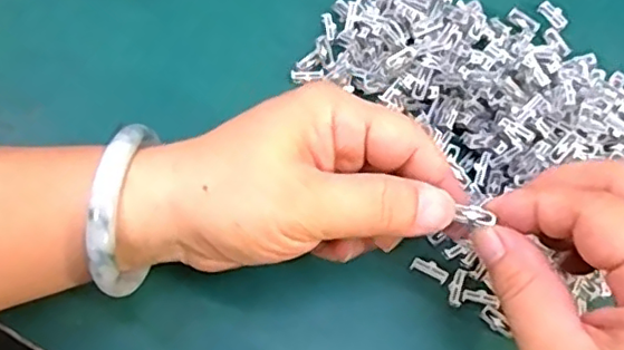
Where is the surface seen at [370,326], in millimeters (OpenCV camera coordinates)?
(25, 68, 291)

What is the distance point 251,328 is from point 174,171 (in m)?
0.10

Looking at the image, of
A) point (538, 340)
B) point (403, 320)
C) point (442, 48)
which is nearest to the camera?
point (538, 340)

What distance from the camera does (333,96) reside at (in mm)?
237

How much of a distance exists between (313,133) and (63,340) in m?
0.15

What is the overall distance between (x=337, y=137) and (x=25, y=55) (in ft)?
0.62

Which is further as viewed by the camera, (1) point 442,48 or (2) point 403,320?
(1) point 442,48

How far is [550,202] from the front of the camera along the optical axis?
0.22 meters

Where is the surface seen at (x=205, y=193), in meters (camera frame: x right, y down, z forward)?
(-0.037, 0.007, 0.224)

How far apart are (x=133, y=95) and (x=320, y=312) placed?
14.6 centimetres

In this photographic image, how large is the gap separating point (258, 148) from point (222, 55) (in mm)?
133

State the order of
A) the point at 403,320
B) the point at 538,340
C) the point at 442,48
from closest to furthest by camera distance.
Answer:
the point at 538,340 → the point at 403,320 → the point at 442,48

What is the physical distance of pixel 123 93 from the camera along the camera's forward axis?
1.087 feet

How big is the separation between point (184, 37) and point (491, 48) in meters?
0.16

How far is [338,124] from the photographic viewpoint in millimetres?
236

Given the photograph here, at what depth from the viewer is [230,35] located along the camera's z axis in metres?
0.35

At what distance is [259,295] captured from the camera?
0.965 ft

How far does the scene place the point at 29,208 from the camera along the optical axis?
0.776ft

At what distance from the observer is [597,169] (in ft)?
0.75

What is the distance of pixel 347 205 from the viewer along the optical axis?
0.724 feet

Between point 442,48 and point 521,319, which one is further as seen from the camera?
point 442,48

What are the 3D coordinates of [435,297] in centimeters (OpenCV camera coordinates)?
(5.5, 5.5, 29.4)
